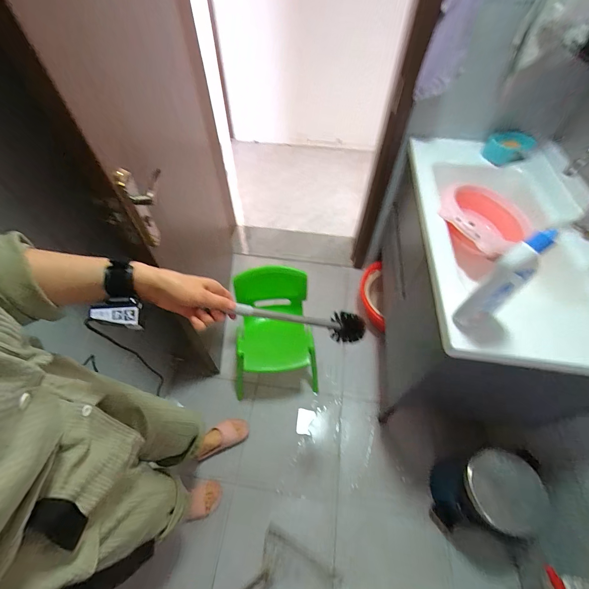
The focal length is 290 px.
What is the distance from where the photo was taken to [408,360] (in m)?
1.244

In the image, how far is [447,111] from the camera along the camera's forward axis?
116.1 centimetres

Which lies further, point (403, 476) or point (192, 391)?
point (192, 391)

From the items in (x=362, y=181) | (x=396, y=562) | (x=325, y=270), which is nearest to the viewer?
(x=396, y=562)

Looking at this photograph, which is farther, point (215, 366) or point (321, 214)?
point (321, 214)

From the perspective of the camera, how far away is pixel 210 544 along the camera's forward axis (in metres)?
1.090

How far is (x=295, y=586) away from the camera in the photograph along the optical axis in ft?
3.247

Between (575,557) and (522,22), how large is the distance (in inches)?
56.46

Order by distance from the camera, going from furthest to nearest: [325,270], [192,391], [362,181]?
[362,181], [325,270], [192,391]

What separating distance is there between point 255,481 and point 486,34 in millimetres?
1688

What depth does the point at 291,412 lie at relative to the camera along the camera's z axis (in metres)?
1.296

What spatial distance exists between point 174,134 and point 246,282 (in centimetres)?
57.1

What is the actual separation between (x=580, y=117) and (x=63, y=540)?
1.537 m

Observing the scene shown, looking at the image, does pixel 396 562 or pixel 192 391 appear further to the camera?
pixel 192 391

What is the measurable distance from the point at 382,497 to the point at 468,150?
129.9 centimetres

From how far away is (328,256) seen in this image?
5.739ft

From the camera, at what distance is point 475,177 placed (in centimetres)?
100.7

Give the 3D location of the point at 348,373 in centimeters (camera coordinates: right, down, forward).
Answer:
(25.7, 37.5, 135.5)

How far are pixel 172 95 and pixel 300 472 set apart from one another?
4.762 feet

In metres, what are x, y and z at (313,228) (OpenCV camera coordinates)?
(0.131, -0.464, 2.005)

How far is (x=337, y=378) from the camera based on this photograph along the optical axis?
1.358 metres

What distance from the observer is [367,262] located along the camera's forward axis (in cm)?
166.0

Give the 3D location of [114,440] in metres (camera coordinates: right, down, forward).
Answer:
(-0.280, 0.227, 0.443)
